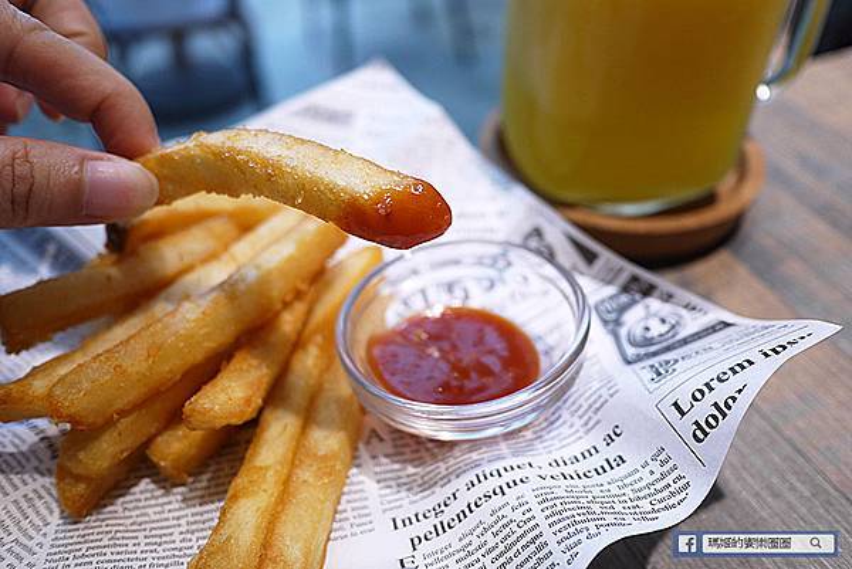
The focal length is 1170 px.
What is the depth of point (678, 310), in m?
0.297
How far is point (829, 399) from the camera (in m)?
0.291
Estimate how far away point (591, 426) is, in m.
0.276
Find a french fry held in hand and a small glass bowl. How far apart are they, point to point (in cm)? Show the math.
French fry held in hand: pixel (304, 183), depth ~ 24.6 cm
Small glass bowl: pixel (482, 290), depth ~ 31.8 cm
Gap across the image ~ 4.6 cm
Depth gap = 31.8 - 24.6 = 7.2 cm
Distance = sqrt(gap across the image**2 + depth gap**2) = sqrt(4.6**2 + 7.2**2) = 8.5 cm
